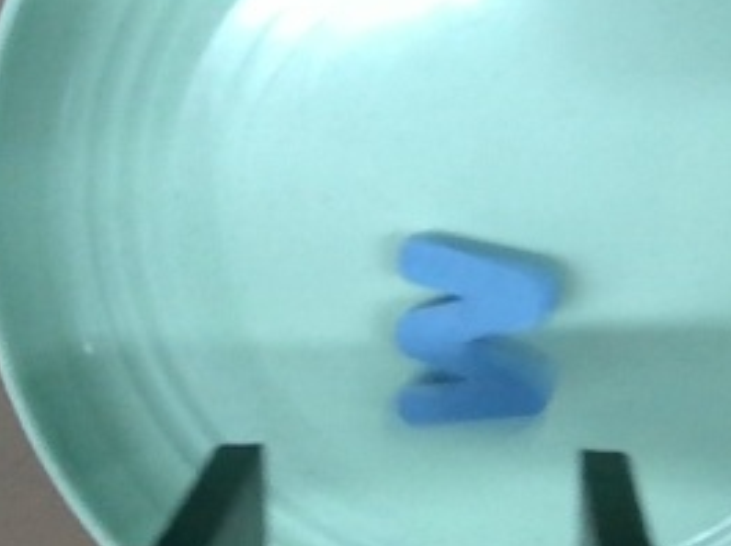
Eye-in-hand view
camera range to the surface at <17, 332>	8.9in
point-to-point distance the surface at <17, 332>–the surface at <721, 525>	5.7in
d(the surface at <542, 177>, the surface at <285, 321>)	2.5in
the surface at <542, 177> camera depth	8.2in
